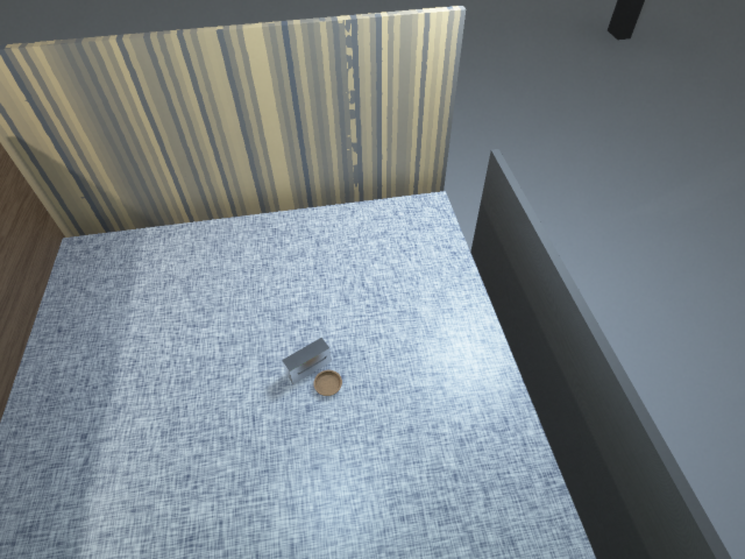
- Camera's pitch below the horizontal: 50°
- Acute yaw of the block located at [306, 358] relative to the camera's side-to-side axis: 35°
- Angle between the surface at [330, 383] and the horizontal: 1°
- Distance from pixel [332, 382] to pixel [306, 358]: 2.8 inches
